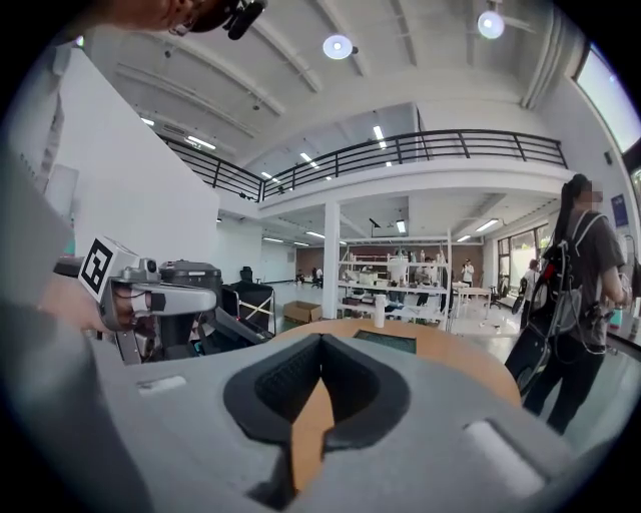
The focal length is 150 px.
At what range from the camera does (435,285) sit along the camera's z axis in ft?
7.251

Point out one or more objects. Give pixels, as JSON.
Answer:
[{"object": "box", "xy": [388, 343]}]

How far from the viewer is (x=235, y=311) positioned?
1282 millimetres

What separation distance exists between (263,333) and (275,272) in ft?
18.716

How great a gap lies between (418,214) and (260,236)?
205.92 inches

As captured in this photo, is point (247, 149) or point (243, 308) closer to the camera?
point (243, 308)

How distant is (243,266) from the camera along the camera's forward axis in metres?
4.855

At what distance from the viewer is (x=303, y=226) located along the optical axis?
16.838 ft

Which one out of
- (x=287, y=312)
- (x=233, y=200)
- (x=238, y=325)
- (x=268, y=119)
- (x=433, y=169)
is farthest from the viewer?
(x=268, y=119)

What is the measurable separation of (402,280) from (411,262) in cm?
45.8

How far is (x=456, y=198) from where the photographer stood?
98.34 inches

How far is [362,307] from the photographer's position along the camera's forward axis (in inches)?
103.62

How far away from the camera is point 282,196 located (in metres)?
3.421

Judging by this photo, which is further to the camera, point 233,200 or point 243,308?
point 233,200

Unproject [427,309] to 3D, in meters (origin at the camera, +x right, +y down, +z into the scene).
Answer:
(1.918, 0.950, 2.359)

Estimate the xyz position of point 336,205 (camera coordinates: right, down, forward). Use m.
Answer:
(0.276, -0.994, 2.853)

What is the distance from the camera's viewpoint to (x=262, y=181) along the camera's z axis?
4.089 meters

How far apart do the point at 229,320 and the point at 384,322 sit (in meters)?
0.882
